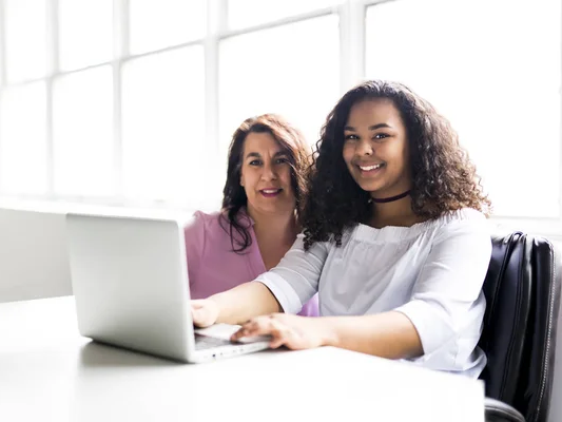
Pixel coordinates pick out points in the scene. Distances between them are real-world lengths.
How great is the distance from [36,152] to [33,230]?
59.1 inches

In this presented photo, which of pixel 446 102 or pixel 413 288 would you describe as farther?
pixel 446 102

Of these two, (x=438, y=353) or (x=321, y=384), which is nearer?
(x=321, y=384)

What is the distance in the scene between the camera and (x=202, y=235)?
2484 millimetres

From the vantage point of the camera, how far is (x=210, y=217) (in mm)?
2539

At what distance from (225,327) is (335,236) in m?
0.59

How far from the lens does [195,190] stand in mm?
4164

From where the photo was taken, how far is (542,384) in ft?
5.67

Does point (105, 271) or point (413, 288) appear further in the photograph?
point (413, 288)

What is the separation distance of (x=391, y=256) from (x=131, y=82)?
10.2 feet

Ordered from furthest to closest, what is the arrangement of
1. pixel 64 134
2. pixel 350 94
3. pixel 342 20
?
pixel 64 134 → pixel 342 20 → pixel 350 94

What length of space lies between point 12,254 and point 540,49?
360cm

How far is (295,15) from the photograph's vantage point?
3.42 meters

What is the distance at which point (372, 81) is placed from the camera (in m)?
2.03

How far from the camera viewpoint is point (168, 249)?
129cm

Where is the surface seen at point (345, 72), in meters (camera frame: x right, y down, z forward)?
(0.27, -0.58, 3.10)

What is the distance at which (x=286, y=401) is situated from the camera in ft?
3.60

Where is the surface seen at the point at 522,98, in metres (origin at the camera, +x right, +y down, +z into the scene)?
(0.82, -0.38, 2.49)

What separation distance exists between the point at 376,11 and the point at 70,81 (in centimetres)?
300

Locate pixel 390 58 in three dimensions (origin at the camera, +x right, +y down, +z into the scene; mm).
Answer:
(442, -614, 2972)

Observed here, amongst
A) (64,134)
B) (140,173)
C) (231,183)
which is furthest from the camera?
(64,134)

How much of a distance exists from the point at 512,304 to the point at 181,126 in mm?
2796

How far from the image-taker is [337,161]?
212 centimetres
